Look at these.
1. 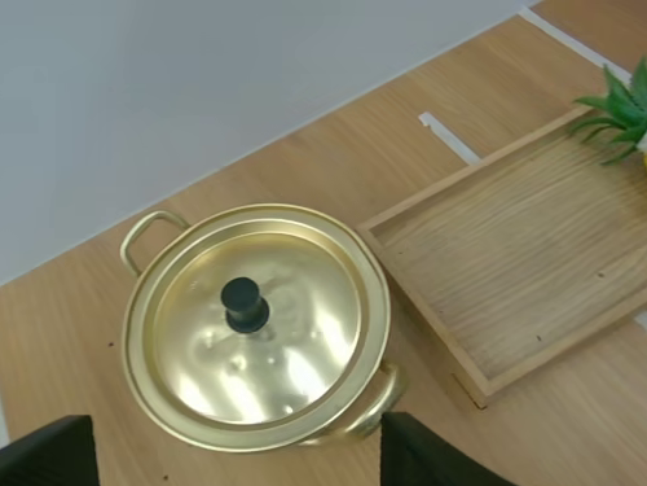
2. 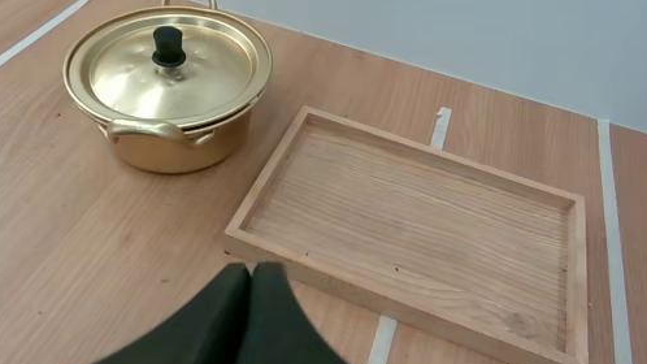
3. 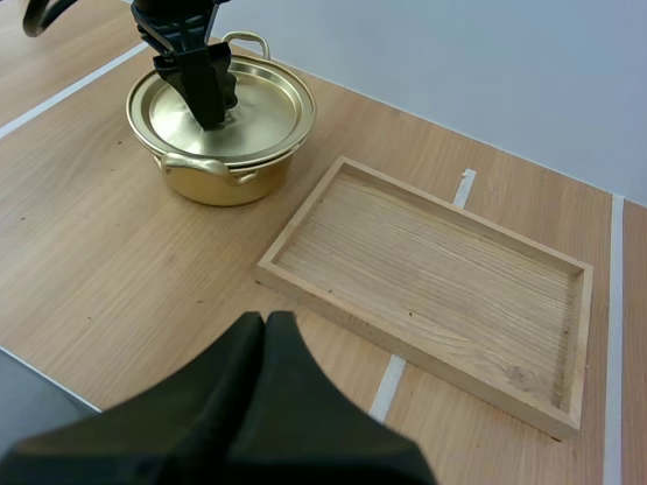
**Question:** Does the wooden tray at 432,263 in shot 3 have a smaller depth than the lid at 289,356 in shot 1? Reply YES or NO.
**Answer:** NO

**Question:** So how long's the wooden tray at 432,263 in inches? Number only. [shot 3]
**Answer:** 10.3

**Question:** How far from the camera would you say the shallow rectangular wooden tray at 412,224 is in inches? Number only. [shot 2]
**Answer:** 16.1

